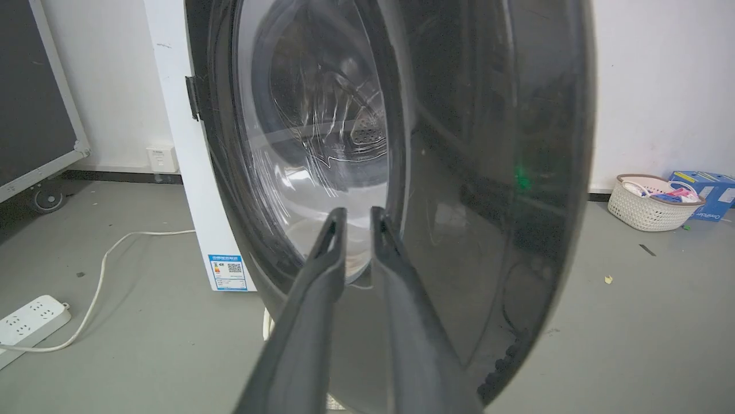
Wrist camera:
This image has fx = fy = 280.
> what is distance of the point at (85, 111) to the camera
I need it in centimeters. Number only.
95.0
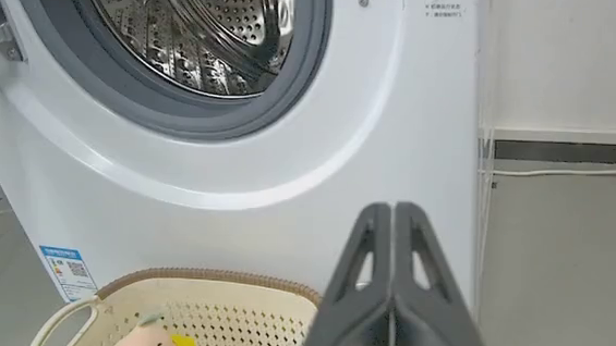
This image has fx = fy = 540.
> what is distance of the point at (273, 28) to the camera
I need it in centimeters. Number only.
91.5
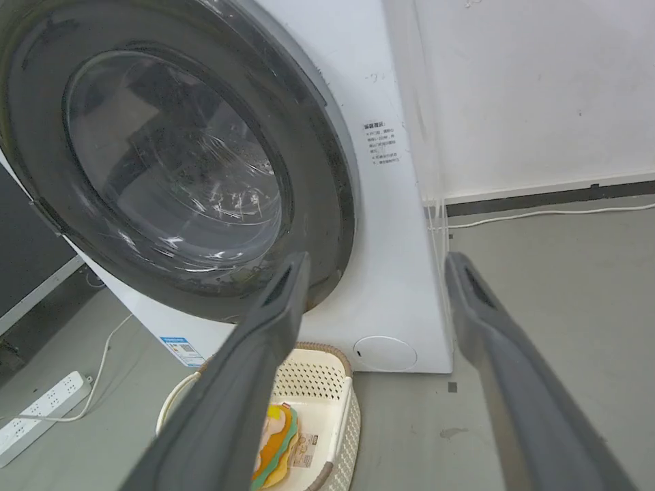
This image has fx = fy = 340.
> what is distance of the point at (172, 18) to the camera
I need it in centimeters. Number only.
30.1
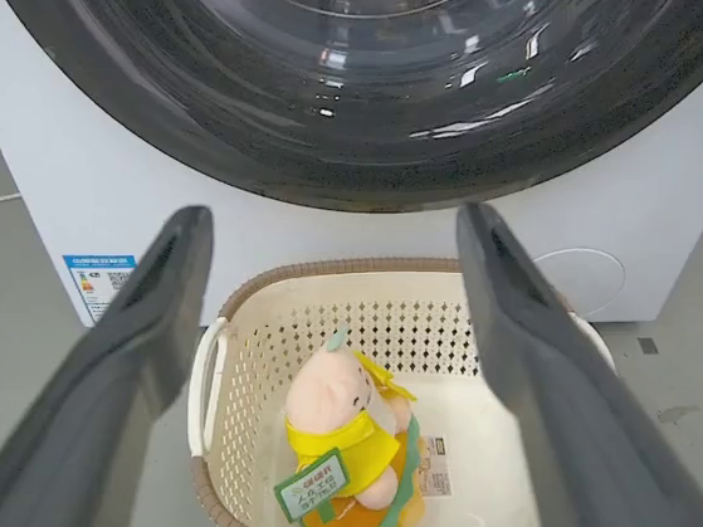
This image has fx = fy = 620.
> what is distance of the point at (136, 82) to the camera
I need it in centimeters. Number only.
39.7
